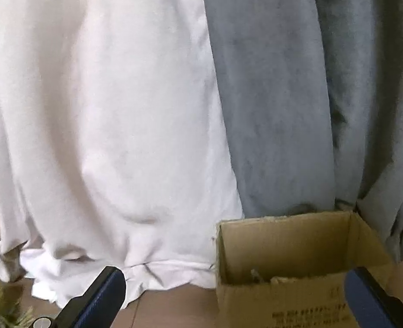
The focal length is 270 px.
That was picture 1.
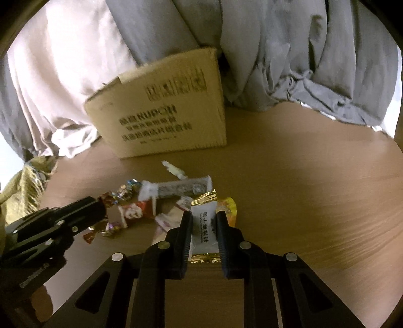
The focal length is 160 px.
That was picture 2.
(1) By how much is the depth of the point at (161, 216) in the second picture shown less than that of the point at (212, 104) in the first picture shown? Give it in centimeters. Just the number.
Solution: 19.4
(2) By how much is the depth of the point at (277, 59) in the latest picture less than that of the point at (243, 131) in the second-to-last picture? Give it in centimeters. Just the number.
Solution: 20.4
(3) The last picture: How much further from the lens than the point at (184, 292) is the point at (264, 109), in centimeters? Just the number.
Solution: 17.4
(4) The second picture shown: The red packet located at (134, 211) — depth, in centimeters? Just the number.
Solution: 18.9
